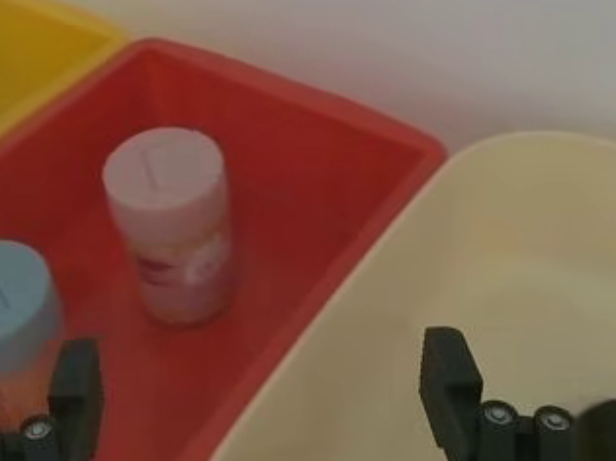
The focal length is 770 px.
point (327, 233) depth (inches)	16
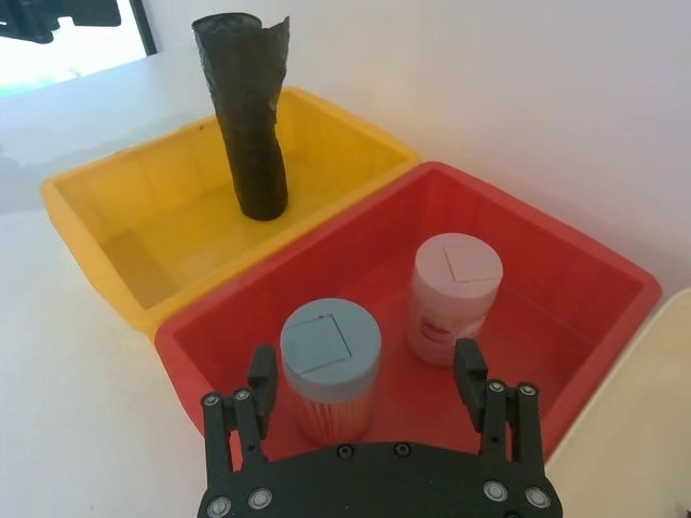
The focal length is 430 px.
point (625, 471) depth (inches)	9
